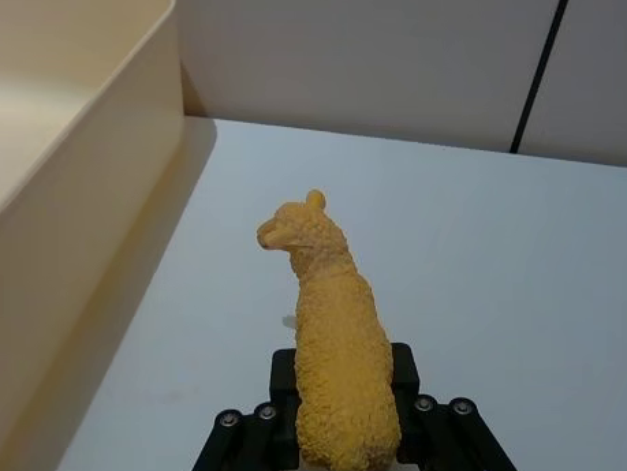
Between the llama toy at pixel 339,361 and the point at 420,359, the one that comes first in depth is the llama toy at pixel 339,361.
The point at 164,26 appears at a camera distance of 9.5 inches.
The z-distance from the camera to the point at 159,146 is 10.4 inches.
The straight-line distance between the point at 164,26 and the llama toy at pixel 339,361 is 6.7 inches.
